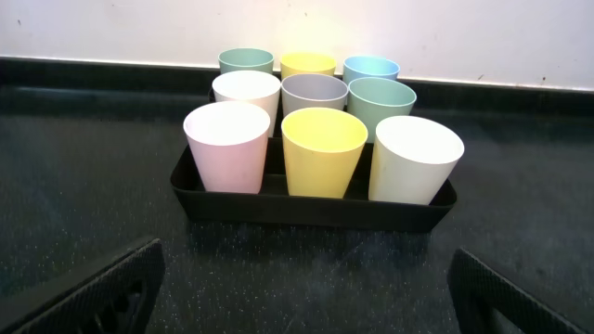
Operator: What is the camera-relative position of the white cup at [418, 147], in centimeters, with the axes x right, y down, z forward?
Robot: (11.7, -1.8, 27.6)
